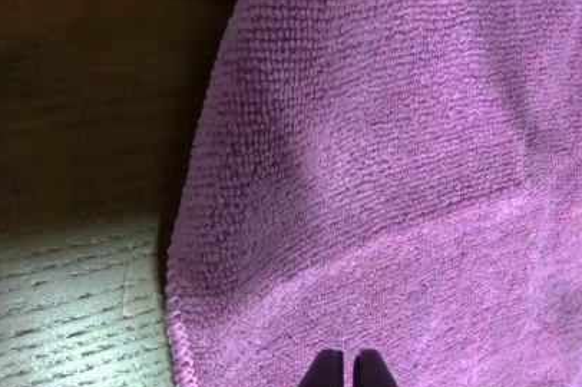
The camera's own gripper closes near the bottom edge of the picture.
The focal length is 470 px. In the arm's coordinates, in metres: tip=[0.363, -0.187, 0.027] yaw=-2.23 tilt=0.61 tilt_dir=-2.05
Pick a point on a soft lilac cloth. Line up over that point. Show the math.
Soft lilac cloth: pixel (460, 128)
Going straight down, the gripper lands at: (272, 303)
Offset right in the image ≈ 0.062 m
Offset up in the image ≈ 0.039 m
Image right, in the arm's axes = (cos(yaw), sin(yaw)) = (cos(-2.23), sin(-2.23)) = (-0.612, -0.790)
Image up, in the arm's axes = (-sin(yaw), cos(yaw)) = (0.790, -0.612)
Move = offset right × image right + offset up × image up = 0.062 × (-0.612, -0.790) + 0.039 × (0.790, -0.612) = (-0.007, -0.073) m
New position = tip + move = (0.363, -0.187) + (-0.007, -0.073) = (0.356, -0.260) m
Length of the move = √((-0.007)² + (-0.073)²) = 0.073 m
Lined up already (within 0.02 m)? 0.073 ≥ 0.02, so no
